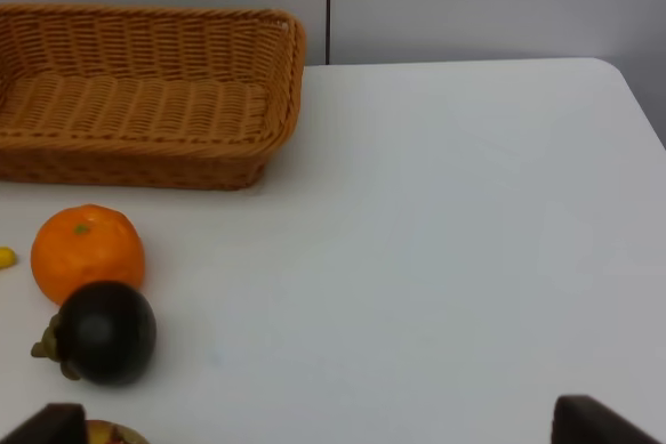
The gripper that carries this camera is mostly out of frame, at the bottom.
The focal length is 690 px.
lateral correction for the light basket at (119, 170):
left
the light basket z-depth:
526 mm
